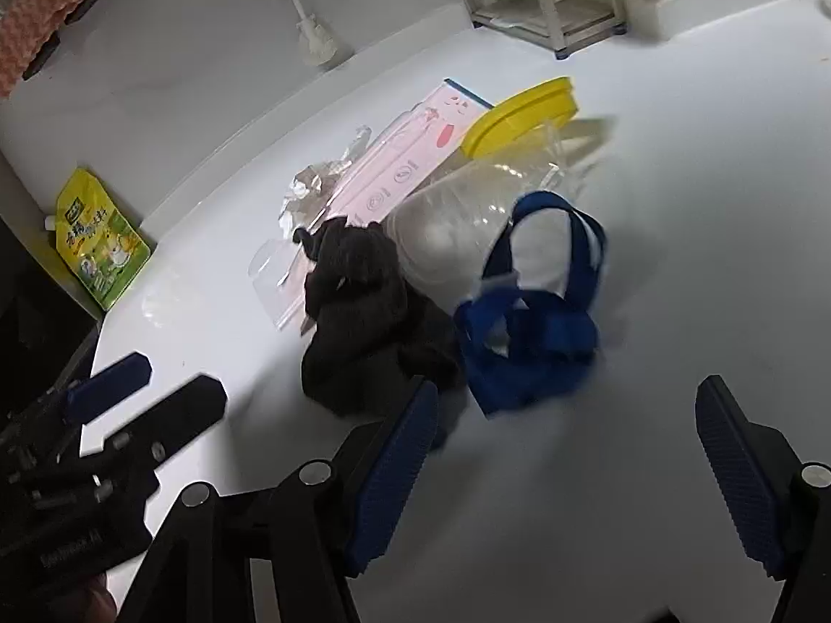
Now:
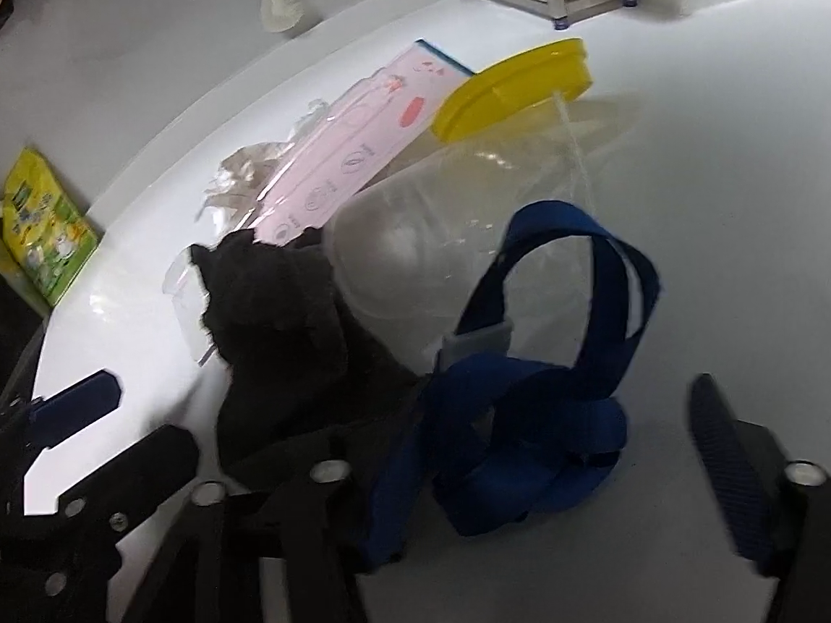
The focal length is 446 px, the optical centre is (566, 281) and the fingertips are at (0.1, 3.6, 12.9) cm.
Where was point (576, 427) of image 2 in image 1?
[561, 334]
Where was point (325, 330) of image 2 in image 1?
[394, 283]
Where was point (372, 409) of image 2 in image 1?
[423, 338]
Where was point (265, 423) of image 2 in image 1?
[343, 354]
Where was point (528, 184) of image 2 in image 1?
[531, 187]
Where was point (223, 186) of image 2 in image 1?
[298, 194]
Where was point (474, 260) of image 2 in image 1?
[493, 235]
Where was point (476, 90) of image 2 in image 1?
[493, 120]
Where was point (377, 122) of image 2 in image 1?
[419, 144]
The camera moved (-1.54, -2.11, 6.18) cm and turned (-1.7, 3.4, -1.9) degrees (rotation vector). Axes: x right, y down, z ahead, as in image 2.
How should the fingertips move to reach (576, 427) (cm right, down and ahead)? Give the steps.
Match in image 1: (561, 334)
Lens distortion: small
Without the rotation = (561, 334) rotated by (1.7, -3.4, 1.9) degrees = (533, 320)
Shift in y = 320 - 427 = -107 px
Pixels from centre = 320 - 281 = 39 px
Depth = (focal length * move down - pixels from centre * move ahead) / shift = (446 * (-2.11) - 39 * 6.18) / (-107) = (-941.06 - 241.02) / (-107) = -1182.08 / (-107) = 11.0 cm
Right of the camera = (x - centre x) * depth / focal length = (576 - 566) * 11.0 / 446 = 0.2 cm
Down from the camera = (y - centre y) * depth / focal length = (427 - 281) * 11.0 / 446 = 3.6 cm
From the fingertips = (right, down, depth) - fingertips = (0.2, 3.6, 11.0) - (0.1, 3.6, 12.9) = (0.1, 0.0, -1.9) cm
Would the fingertips close on that exact spot? yes
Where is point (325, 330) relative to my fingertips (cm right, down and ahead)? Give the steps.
Match in image 1: (394, 283)
Lens distortion: too large to triangulate
Depth ~ 11.6 cm
Right of the camera ~ -7.1 cm
Down from the camera ~ 1.4 cm
From the fingertips = (right, down, depth) - fingertips = (-7.1, 1.4, 11.6) - (0.1, 3.6, 12.9) = (-7.2, -2.2, -1.3) cm
Would the fingertips close on that exact spot? no
